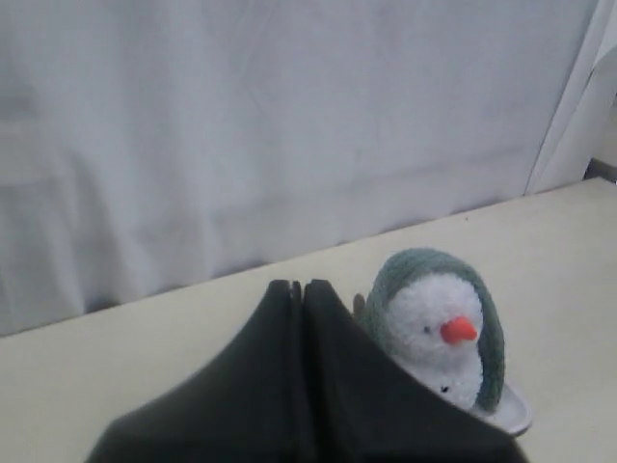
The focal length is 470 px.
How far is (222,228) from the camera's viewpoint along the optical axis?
72.2 centimetres

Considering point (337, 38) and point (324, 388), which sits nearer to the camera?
point (324, 388)

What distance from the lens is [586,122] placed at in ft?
3.433

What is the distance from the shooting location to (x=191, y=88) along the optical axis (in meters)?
0.599

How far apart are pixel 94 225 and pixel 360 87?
42.3cm

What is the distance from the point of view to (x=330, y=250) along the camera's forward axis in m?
0.841

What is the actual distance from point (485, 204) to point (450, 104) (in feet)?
0.925

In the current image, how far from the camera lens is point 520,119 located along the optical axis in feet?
3.066

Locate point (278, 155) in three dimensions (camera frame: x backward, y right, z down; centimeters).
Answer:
(-70.9, -4.2, -8.1)

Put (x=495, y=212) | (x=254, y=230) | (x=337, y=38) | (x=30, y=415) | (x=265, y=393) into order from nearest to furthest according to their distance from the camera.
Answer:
(x=265, y=393), (x=30, y=415), (x=337, y=38), (x=254, y=230), (x=495, y=212)

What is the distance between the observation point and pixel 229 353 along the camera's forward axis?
81 millimetres

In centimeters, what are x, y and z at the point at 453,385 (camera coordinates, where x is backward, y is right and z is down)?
(-49.7, 15.3, 18.2)

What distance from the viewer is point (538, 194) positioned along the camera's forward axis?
104.7 cm

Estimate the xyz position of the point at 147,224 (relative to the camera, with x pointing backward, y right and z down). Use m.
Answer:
(-0.658, -0.221, 0.020)

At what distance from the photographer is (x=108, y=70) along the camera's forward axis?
54.6 centimetres

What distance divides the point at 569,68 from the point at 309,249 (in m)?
0.615

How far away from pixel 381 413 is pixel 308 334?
0.039 meters

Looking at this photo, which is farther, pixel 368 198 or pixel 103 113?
pixel 368 198

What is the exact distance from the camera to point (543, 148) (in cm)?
101.5

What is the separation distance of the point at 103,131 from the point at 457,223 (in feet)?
2.156

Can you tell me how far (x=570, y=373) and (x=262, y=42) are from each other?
582mm

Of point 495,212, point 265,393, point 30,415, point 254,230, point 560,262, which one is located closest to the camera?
point 265,393

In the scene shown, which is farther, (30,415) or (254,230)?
(254,230)
